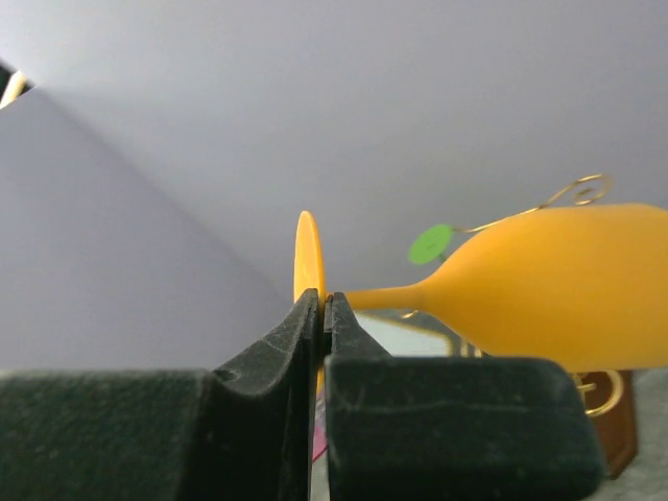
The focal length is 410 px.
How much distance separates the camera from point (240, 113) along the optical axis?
74.3 cm

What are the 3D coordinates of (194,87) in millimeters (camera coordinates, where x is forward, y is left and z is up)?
(735, 265, 289)

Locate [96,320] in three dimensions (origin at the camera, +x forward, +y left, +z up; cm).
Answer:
(83.4, 50.3, -15.0)

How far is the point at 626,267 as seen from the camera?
0.134 meters

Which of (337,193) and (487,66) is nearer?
(487,66)

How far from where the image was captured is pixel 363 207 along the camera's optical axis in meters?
0.820

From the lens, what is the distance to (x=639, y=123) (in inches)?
20.78

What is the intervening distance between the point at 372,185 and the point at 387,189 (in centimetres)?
3.1

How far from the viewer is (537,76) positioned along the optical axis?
20.74 inches

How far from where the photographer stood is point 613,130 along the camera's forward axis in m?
0.546

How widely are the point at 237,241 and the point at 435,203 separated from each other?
548 mm

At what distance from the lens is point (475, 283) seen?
0.150 metres

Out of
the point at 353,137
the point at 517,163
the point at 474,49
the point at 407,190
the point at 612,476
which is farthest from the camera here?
the point at 407,190

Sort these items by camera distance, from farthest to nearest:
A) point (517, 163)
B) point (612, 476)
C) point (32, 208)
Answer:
point (32, 208), point (517, 163), point (612, 476)

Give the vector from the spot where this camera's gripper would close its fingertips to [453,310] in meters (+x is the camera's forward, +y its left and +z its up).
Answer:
(0.007, -0.046, -0.007)

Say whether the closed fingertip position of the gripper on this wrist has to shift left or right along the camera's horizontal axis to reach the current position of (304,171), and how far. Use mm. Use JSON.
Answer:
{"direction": "left", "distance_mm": 70}

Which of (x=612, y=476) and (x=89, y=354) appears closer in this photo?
(x=612, y=476)

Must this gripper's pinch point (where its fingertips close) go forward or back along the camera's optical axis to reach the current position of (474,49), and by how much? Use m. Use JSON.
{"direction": "forward", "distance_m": 0.377}

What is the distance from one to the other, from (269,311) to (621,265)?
1048mm

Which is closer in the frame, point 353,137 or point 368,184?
point 353,137

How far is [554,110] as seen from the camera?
551mm

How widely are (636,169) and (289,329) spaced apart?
65.4 centimetres

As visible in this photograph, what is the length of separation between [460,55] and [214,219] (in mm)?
705

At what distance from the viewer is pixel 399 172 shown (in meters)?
0.726

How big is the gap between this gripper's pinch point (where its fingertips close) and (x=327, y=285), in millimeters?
937

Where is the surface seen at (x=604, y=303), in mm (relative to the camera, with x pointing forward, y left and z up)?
(134, -87, -18)

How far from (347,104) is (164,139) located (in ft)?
1.436
